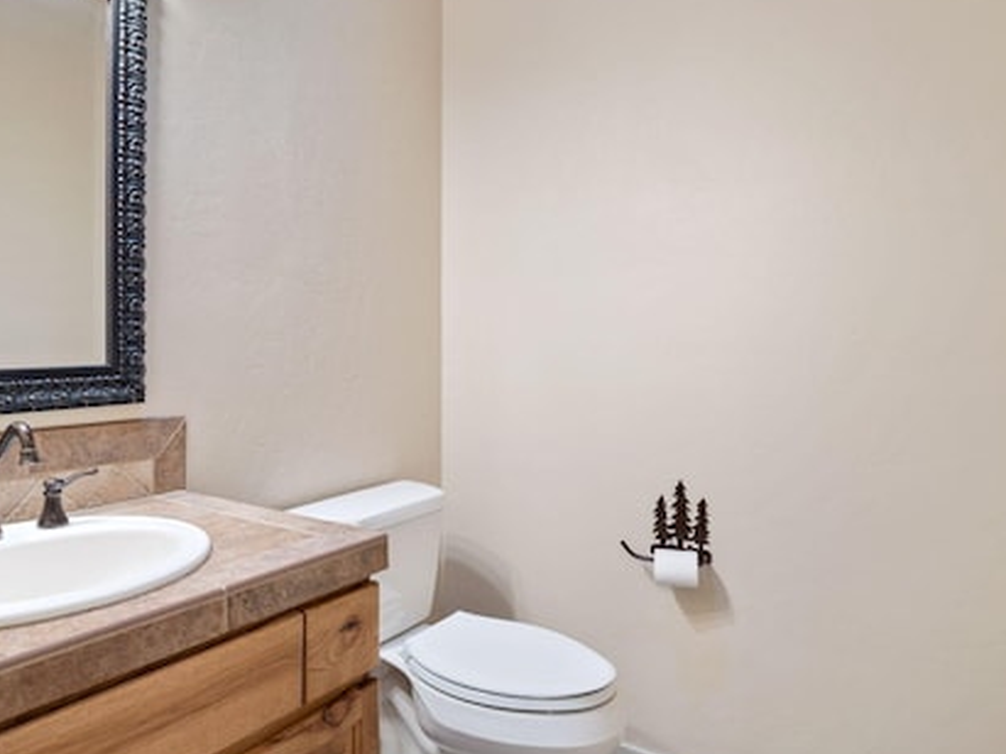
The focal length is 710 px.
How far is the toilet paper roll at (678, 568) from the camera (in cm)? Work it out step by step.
Endpoints: (650, 567), (700, 567)
Real size ≈ 12.5 cm
Apparent size = 700 − 650 = 50 px
Distance from the camera = focal length × real size ÷ apparent size = 710 × 12.5 ÷ 50 = 177.5 cm
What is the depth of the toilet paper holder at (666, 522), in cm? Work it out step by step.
Endpoints: (619, 542), (711, 542)
Real size ≈ 23.9 cm
Apparent size = 711 − 619 = 92 px
Distance from the camera = focal length × real size ÷ apparent size = 710 × 23.9 ÷ 92 = 184.4 cm
